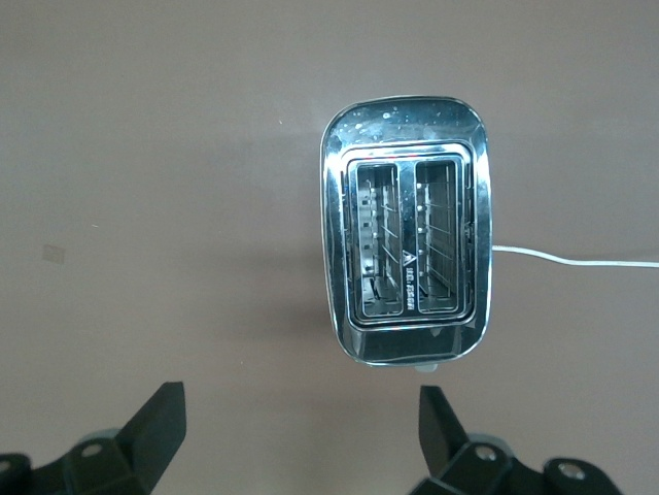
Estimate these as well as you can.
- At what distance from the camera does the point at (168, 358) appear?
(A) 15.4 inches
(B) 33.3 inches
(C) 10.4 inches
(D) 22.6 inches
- (D) 22.6 inches
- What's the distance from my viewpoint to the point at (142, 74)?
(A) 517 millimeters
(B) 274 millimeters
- (A) 517 millimeters
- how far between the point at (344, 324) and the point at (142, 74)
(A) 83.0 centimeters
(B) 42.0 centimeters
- (B) 42.0 centimeters
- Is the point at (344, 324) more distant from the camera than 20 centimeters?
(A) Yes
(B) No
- (A) Yes
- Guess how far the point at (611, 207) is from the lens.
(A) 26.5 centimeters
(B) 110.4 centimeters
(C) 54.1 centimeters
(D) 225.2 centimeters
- (C) 54.1 centimeters
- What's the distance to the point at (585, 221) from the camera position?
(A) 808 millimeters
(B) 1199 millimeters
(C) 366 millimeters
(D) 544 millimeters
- (D) 544 millimeters
